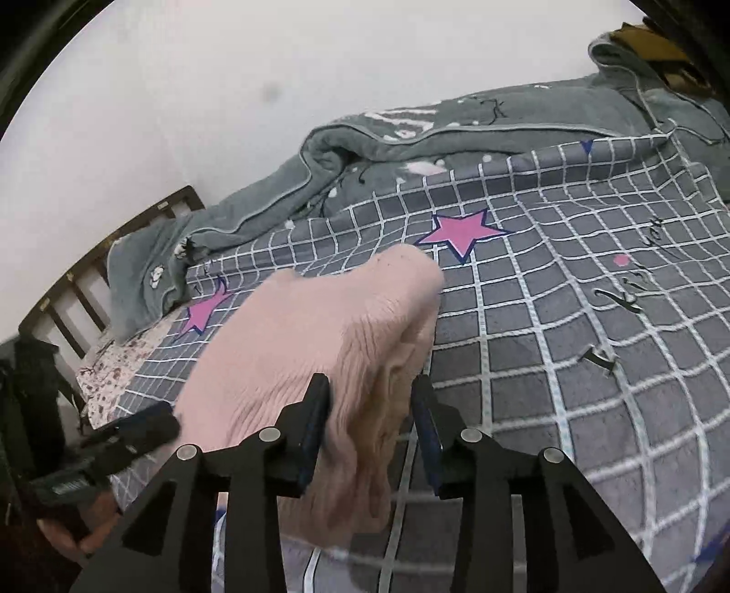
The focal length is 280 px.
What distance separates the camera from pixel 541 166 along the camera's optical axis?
29.6 cm

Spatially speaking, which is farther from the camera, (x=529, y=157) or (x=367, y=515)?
(x=529, y=157)

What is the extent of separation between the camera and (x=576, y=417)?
0.364 feet

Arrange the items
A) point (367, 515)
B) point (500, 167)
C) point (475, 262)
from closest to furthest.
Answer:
1. point (367, 515)
2. point (475, 262)
3. point (500, 167)

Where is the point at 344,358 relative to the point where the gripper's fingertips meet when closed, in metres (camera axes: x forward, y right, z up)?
(0.003, -0.013, 0.014)

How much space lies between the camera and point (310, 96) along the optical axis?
68.0 cm

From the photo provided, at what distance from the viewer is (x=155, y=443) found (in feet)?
0.398

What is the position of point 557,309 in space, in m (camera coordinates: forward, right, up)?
(0.177, 0.141, 0.001)

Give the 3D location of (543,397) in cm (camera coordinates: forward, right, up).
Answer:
(13.3, 9.9, -4.9)

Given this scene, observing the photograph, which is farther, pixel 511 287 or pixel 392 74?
pixel 392 74

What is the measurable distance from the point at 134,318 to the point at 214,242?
0.400m

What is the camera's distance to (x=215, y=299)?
1.637ft

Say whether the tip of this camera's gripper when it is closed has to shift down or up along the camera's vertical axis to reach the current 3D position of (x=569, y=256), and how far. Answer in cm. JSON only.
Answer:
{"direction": "up", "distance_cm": 8.8}

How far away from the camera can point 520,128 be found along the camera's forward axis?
12.36 inches

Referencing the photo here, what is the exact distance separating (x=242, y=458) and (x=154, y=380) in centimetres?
42.9

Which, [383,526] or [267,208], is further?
[267,208]

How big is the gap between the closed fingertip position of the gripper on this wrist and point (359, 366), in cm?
1.2

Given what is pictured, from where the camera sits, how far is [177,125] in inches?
31.58

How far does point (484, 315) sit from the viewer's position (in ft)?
0.709

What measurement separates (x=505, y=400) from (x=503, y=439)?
1.04 inches

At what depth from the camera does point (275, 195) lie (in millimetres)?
522

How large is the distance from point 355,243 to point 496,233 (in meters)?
0.223

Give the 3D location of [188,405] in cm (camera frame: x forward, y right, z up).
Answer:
(15.4, -12.3, -6.4)

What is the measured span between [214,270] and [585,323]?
61.3cm

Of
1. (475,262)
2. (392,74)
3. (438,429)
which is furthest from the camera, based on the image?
(392,74)

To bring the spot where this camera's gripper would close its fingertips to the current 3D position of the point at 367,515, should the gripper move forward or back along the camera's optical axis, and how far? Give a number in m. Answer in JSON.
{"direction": "back", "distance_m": 0.024}
